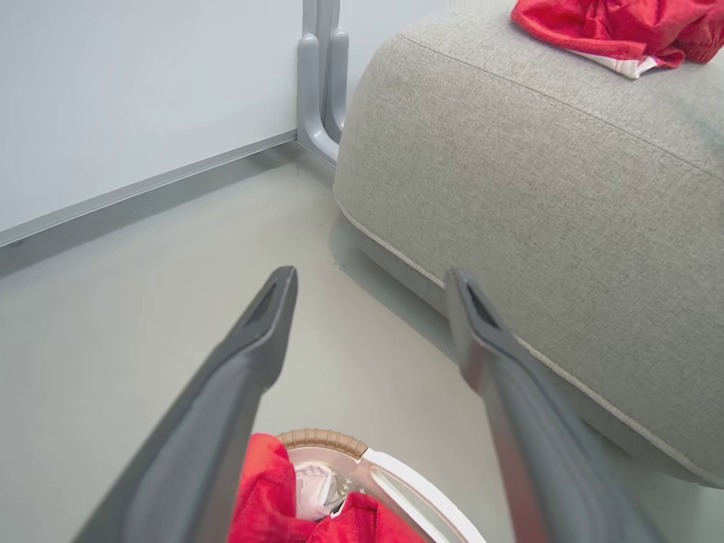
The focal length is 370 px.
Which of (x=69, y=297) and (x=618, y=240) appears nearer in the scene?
(x=618, y=240)

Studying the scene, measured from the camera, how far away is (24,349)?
15.93 inches

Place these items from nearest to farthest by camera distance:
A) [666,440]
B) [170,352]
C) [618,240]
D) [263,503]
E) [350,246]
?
[263,503] < [618,240] < [666,440] < [170,352] < [350,246]

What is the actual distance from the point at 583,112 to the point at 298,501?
0.36 metres

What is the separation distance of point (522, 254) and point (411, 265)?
0.439 ft

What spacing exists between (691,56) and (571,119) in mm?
154

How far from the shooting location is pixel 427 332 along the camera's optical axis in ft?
1.67

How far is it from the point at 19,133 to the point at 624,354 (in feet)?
2.07

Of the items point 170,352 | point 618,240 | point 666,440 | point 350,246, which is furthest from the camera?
point 350,246

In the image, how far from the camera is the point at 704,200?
24.3 cm

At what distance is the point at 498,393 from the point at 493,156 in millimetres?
277

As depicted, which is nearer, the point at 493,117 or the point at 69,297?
the point at 493,117

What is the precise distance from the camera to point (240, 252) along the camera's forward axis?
0.55 metres

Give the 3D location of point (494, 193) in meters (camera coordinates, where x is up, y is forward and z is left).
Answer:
(0.069, 0.319, -0.116)

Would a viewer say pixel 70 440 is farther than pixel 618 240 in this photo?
Yes

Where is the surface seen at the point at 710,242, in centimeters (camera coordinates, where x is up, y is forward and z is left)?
(2.0, 24.4, -24.1)

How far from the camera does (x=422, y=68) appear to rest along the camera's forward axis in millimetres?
333

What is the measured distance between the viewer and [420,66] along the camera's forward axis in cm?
33.4

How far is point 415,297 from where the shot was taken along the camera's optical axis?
0.55 m

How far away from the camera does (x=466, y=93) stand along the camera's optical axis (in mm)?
312

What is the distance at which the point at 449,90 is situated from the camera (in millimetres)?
320

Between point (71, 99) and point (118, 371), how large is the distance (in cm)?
30.9

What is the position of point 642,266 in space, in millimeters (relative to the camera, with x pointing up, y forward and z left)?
(4, 271, -211)
